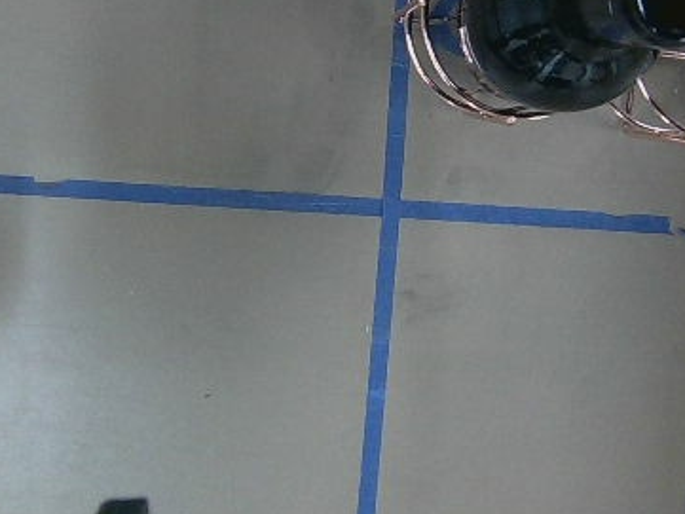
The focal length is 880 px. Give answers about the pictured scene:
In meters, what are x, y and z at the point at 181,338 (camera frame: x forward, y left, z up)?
(0.483, 0.087, -0.044)

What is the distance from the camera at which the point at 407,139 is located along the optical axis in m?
0.47

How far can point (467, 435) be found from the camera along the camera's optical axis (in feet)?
1.63

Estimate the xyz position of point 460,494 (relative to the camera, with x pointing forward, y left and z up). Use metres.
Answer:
(0.504, -0.066, -0.132)

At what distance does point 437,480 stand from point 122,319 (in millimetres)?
196

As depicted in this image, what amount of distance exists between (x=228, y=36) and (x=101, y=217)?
0.385 feet

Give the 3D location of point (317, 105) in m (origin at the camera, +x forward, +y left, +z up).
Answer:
(0.461, 0.013, 0.081)

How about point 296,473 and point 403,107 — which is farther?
point 296,473

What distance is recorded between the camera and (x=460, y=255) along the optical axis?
47.8cm

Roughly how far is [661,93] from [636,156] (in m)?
0.04

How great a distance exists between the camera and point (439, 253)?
1.567 feet

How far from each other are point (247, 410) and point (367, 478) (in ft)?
0.25

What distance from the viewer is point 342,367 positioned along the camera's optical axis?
1.602 ft

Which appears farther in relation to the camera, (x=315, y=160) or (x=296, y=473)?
(x=296, y=473)

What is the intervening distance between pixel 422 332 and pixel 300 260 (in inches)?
3.06

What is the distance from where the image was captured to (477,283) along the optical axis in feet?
1.58

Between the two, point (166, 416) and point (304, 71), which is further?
point (166, 416)

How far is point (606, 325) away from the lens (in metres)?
0.49

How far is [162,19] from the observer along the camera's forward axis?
17.73 inches

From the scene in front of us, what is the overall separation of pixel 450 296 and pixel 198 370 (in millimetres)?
143

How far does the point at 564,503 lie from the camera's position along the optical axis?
0.51 m
